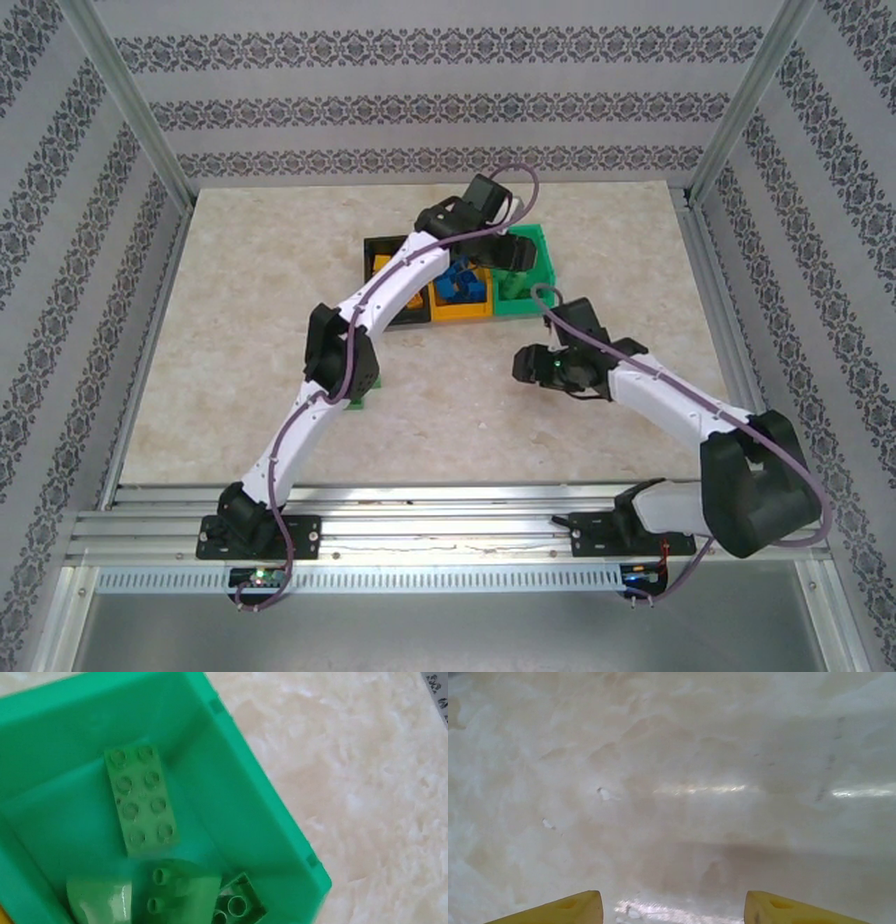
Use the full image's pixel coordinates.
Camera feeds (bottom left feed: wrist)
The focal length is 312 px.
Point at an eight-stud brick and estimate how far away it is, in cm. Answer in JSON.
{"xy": [139, 800], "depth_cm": 18.2}
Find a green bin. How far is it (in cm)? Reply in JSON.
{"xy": [279, 823], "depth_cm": 15.3}
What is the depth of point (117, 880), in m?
0.157
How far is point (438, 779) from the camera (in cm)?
33.7
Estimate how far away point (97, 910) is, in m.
0.153
